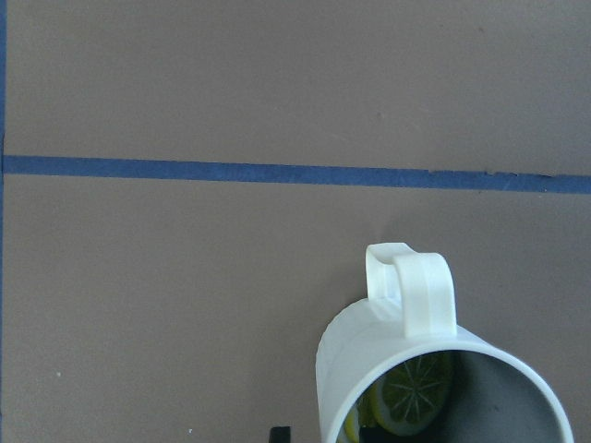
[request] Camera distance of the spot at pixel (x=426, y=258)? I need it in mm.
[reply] 156 mm
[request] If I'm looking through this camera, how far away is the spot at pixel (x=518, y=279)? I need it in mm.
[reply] 236 mm
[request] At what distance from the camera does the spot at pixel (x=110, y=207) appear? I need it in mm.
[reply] 233 mm
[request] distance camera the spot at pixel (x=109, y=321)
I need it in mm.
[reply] 236 mm
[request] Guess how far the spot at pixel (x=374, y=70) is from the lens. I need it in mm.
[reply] 231 mm
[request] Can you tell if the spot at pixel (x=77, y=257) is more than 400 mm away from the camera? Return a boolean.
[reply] false
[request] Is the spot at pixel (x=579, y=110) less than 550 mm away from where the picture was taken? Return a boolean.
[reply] true
